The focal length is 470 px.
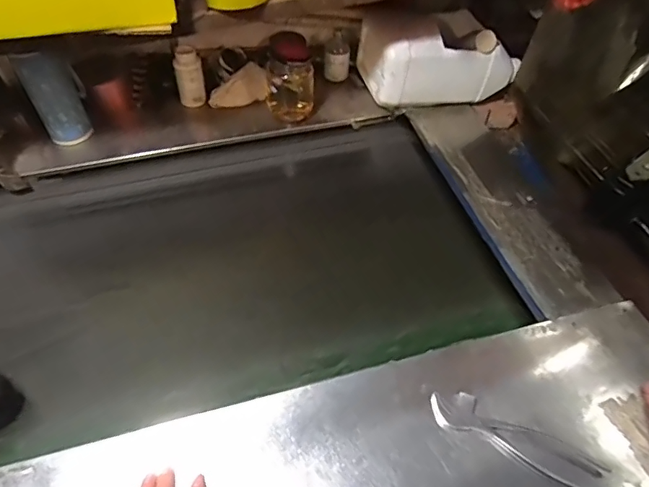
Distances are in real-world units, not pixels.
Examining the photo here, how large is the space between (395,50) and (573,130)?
480 millimetres

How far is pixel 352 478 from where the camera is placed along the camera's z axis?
520 millimetres

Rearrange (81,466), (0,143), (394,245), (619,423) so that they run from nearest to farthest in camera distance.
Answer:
(81,466), (619,423), (394,245), (0,143)

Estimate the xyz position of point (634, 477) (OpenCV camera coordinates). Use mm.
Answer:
(346, 262, 530)

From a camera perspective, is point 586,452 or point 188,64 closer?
point 586,452

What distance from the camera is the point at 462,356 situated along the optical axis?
597 millimetres

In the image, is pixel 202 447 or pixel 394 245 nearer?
pixel 202 447

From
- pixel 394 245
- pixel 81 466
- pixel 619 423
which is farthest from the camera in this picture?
pixel 394 245

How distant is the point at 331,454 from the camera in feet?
1.751

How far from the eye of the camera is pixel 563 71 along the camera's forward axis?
909mm

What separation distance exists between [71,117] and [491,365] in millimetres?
757

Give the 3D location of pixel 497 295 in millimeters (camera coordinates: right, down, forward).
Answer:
(261, 79, 716)

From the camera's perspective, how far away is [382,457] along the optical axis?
0.536 meters

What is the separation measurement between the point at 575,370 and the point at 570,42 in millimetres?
577

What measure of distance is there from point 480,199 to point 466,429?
0.389 meters

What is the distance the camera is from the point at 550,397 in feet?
1.933

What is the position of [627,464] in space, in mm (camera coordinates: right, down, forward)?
(346, 252, 541)

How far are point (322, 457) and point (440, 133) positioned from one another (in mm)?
613

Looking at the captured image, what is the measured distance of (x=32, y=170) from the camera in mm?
796

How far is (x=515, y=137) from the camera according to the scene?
98.0cm

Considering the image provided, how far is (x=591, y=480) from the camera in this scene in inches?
20.56

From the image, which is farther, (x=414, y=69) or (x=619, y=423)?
(x=414, y=69)

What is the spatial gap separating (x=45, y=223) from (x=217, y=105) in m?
0.369
